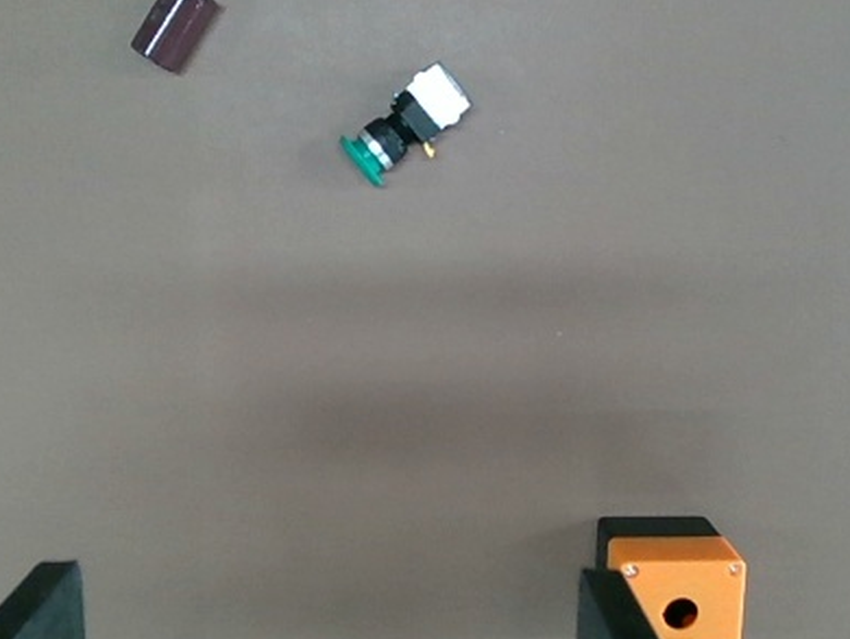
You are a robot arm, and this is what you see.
How far the fingers are from the green-capped button at pixel (399, 134)?
A) 23.3 in B) 14.8 in C) 9.5 in D) 36.5 in
=> B
